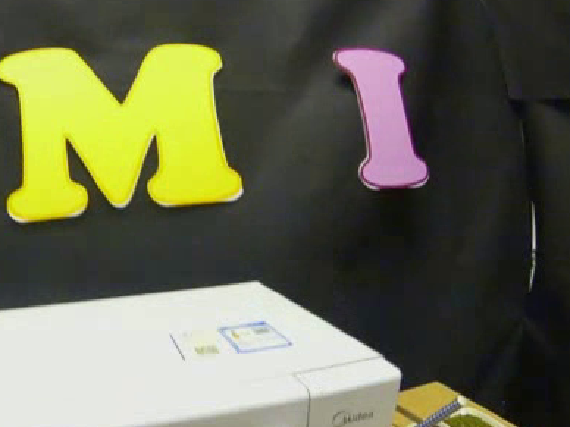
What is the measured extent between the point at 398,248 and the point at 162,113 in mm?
468

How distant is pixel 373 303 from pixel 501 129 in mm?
539

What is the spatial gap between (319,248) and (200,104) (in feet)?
1.010

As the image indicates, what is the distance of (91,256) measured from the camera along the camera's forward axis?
582mm

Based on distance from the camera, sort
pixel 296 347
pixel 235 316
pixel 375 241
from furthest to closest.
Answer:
pixel 375 241
pixel 235 316
pixel 296 347

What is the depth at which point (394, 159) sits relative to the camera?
0.814 metres

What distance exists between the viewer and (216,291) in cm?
49.0

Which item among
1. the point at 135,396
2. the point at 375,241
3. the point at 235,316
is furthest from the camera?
the point at 375,241

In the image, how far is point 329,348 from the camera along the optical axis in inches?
12.57

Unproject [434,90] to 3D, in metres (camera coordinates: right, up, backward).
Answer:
(0.308, 0.282, -0.880)

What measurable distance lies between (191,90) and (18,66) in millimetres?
251

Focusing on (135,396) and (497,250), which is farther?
(497,250)

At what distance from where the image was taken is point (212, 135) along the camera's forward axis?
0.679 m

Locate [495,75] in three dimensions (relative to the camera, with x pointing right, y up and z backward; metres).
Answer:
(0.504, 0.371, -0.966)

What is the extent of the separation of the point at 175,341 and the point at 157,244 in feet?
1.046

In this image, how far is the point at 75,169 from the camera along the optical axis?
58.0 cm

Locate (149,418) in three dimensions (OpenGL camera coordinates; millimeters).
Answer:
(-67, -122, -215)

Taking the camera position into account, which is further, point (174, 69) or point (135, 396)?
point (174, 69)

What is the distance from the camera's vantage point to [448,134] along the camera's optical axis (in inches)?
34.89

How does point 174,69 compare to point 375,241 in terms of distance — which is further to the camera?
point 375,241

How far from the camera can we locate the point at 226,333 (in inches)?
13.72

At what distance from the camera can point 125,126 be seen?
0.617 meters

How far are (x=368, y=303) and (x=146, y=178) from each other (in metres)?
0.435
